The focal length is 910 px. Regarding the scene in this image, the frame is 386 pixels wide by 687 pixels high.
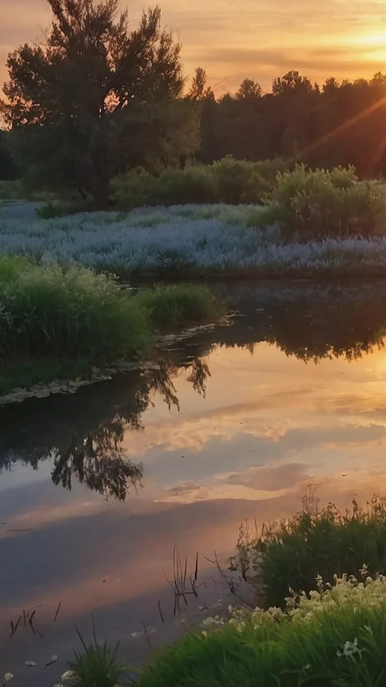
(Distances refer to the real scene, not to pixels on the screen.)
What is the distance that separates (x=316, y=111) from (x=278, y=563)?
207 feet

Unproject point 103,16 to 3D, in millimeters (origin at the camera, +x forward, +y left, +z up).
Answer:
(39883, 3893, 14249)

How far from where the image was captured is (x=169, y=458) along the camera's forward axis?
8.80 metres

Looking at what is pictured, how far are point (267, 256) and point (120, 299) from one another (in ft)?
34.6

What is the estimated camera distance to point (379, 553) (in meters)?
5.92

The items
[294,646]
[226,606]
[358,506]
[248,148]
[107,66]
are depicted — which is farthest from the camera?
[248,148]

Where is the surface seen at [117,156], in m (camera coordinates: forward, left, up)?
(40.88, 3.36, 8.33)

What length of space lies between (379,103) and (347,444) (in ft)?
190

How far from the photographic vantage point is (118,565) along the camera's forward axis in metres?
6.31

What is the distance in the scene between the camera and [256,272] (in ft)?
76.8

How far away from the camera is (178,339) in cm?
1555

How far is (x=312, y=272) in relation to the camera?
23.0 metres

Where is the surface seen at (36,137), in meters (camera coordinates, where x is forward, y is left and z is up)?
(39.75, 6.77, 8.93)

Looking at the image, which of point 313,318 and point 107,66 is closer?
point 313,318

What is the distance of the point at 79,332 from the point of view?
12.8m

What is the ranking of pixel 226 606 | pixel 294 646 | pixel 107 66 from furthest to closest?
pixel 107 66 > pixel 226 606 > pixel 294 646

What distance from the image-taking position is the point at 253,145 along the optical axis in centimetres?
6830

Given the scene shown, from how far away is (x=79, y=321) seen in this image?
42.2ft

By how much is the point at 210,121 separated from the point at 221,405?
62798mm

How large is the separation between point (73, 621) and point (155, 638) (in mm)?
548

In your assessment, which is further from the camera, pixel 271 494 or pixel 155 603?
pixel 271 494

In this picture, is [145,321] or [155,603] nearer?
[155,603]

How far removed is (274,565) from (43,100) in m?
36.7
